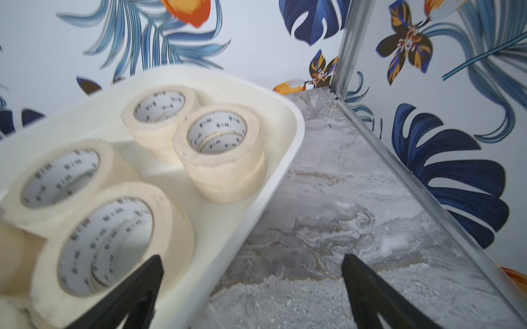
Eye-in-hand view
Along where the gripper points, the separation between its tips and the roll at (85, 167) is 14.0 cm.
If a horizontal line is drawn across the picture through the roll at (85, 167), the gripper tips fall below it.
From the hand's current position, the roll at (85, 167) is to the left.
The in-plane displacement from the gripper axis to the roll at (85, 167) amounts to 21.5 cm left and 2.2 cm down.
